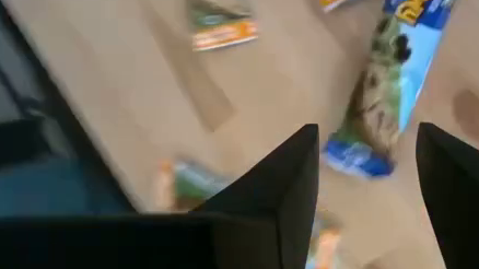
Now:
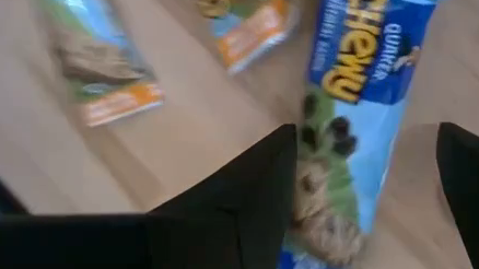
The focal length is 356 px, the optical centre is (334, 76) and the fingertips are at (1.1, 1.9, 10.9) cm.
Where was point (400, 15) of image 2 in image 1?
out of view
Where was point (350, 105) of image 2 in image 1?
[410, 27]
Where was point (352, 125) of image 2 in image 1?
[409, 40]
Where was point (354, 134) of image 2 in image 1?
[410, 47]
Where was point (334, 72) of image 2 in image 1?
[404, 4]
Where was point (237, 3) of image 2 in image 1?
out of view
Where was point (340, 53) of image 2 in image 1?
out of view
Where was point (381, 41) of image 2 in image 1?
out of view
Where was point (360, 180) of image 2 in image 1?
[406, 84]
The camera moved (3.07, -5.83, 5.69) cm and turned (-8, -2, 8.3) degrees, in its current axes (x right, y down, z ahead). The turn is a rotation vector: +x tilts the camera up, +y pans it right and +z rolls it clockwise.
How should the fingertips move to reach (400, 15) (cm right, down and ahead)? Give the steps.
Match in image 1: out of view, so can't triangulate
Estimated depth: about 9.0 cm
Right of the camera = (x - centre x) * depth / focal length = (400 - 334) * 9.0 / 356 = 1.7 cm
Down from the camera = (y - centre y) * depth / focal length = (15 - 76) * 9.0 / 356 = -1.5 cm
Offset = (right, down, depth) - fingertips = (1.7, -1.5, 9.0) - (1.1, 1.9, 10.9) = (0.6, -3.4, -1.9) cm
Is that point where the fingertips would close? no
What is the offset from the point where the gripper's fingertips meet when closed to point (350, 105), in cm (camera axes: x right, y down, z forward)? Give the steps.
Match in image 1: (410, 27)
Lens distortion: small
Corrected for the turn = (410, 27) rotated by (8, 2, -8.3) degrees = (414, -37)
Disparity in y = -37 - 105 = -142 px
Pixels from centre = -37 - 76 = -113 px
Depth = (focal length * move down - pixels from centre * move ahead) / disparity = (356 * (-5.83) - (-113) * 5.69) / (-142) = (-2075.48 - (-642.97)) / (-142) = -1432.51 / (-142) = 10.1 cm
Right of the camera = (x - centre x) * depth / focal length = (350 - 334) * 10.1 / 356 = 0.5 cm
Down from the camera = (y - centre y) * depth / focal length = (105 - 76) * 10.1 / 356 = 0.8 cm
Offset = (right, down, depth) - fingertips = (0.5, 0.8, 10.1) - (1.1, 1.9, 10.9) = (-0.6, -1.1, -0.8) cm
Is that point where the fingertips would close? maybe
